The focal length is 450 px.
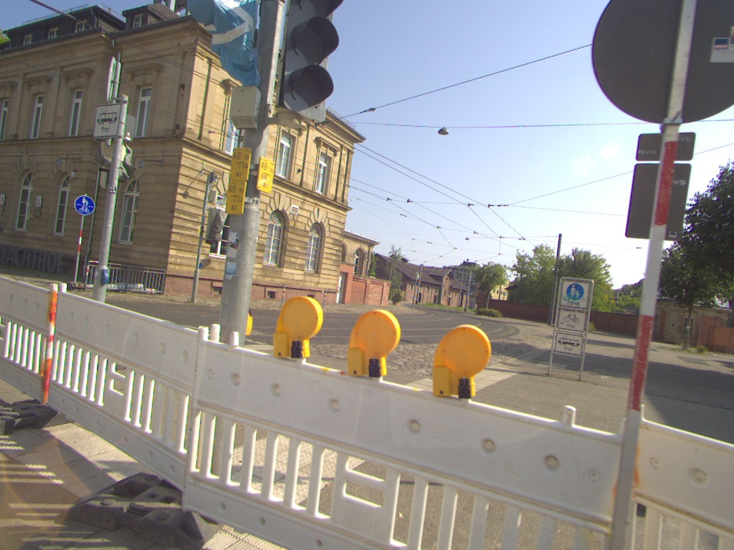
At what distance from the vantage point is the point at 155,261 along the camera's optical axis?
59.9 ft

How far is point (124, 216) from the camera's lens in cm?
2006

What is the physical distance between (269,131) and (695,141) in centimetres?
225

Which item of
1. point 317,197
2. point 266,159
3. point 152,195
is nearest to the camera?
point 266,159

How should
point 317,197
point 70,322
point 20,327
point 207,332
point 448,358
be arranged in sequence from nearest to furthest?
point 70,322 → point 20,327 → point 207,332 → point 448,358 → point 317,197

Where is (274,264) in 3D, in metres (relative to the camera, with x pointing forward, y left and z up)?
(23.47, 4.77, 0.49)

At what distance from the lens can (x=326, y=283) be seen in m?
27.3

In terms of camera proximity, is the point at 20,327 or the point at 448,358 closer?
the point at 20,327

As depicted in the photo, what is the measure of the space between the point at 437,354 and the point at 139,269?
43.5 feet

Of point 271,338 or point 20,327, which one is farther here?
point 271,338

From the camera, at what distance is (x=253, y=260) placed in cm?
284

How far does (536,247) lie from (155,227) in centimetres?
5267

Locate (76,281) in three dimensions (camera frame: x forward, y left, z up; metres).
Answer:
(17.90, 11.21, -0.24)

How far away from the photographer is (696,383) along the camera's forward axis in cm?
1200

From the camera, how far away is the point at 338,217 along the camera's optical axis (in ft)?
90.8

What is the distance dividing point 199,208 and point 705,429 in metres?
17.8

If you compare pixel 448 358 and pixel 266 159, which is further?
pixel 448 358

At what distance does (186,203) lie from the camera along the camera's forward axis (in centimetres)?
1830

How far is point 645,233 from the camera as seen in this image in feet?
12.6

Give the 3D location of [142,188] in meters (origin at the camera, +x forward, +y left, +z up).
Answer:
(18.92, 9.17, 3.39)

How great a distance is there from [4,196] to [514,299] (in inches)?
2180

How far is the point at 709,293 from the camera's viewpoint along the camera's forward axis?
24890mm

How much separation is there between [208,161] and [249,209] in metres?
17.7
